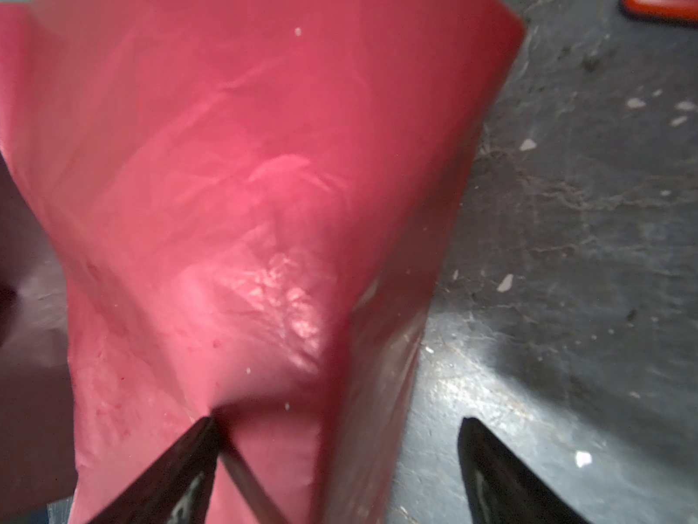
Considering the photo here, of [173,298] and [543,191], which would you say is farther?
[543,191]

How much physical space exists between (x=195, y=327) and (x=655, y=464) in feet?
0.478

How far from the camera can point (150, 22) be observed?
7.5cm

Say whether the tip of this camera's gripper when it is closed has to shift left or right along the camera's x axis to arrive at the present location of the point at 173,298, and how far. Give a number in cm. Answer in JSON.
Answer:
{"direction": "left", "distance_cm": 4.4}

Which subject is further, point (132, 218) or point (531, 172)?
point (531, 172)

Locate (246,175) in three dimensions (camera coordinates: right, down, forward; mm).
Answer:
(-22, -17, 62)

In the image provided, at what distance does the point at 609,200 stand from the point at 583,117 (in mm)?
25

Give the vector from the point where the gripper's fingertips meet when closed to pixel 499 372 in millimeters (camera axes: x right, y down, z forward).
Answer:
(62, -10, 21)

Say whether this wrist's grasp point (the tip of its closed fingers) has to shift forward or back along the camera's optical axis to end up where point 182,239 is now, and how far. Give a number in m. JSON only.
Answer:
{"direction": "back", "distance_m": 0.021}

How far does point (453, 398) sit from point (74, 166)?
0.164 m

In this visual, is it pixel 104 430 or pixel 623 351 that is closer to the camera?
pixel 623 351

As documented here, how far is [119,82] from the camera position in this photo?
82mm

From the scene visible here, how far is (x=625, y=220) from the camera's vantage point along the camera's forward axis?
0.091 m

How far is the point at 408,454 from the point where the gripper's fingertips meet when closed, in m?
0.066

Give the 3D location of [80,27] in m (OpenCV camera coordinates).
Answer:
(-0.066, -0.054, 0.071)

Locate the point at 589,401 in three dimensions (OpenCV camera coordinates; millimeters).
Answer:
(82, 44, 101)

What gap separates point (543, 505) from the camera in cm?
6.1

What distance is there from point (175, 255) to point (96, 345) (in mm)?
94

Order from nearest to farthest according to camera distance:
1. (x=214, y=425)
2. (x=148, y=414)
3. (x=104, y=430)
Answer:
(x=214, y=425) < (x=148, y=414) < (x=104, y=430)

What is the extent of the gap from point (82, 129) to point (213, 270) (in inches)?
2.33

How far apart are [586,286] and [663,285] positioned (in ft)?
0.058

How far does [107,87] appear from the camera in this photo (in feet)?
0.277

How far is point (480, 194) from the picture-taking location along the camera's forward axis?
11.0 cm

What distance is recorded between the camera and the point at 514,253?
4.22 inches

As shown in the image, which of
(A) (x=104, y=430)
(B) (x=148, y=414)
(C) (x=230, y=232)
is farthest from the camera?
(A) (x=104, y=430)

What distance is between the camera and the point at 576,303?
100mm

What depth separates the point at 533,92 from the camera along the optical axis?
9.9 cm
